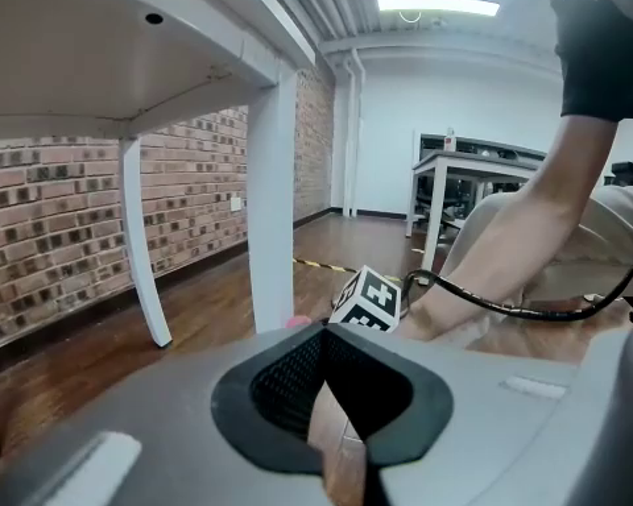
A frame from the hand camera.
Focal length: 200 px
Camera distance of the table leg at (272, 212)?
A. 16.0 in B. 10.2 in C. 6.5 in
B
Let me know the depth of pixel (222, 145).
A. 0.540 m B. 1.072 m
B
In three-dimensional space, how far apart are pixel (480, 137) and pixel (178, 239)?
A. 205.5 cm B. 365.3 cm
B
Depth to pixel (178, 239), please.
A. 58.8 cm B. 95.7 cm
B
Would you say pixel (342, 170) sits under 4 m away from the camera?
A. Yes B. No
A
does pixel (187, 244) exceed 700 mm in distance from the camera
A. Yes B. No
A
